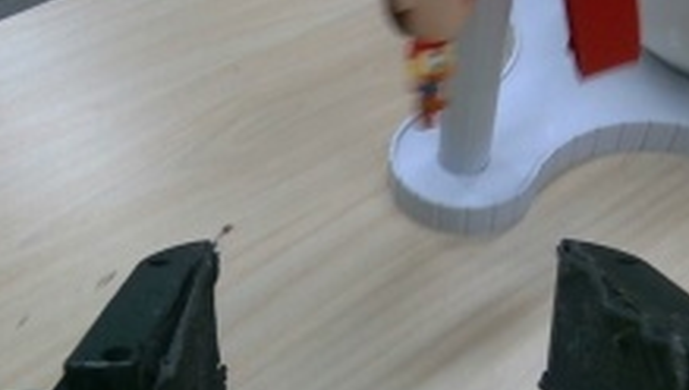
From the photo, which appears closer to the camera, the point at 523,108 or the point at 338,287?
the point at 338,287

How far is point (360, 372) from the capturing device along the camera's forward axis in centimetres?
22.4

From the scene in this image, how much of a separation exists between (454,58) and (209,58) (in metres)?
0.153

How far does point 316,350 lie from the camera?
0.231m

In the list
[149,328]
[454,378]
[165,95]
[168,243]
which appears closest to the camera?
[149,328]

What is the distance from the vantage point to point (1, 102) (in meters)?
0.333

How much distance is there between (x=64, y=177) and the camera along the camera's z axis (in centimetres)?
29.5

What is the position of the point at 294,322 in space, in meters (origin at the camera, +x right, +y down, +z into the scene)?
(-0.018, 0.045, 0.238)

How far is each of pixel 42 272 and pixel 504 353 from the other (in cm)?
17.6

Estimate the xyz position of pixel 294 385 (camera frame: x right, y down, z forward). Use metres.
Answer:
(-0.017, 0.063, 0.223)

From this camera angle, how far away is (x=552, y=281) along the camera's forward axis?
241mm

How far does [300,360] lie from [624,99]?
163 mm

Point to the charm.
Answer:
[435,7]

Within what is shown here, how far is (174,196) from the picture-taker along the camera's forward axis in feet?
0.926

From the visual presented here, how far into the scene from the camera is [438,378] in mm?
221

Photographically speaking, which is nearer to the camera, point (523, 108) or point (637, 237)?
point (637, 237)

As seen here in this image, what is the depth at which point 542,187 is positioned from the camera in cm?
26.7

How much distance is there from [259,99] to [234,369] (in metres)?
0.136
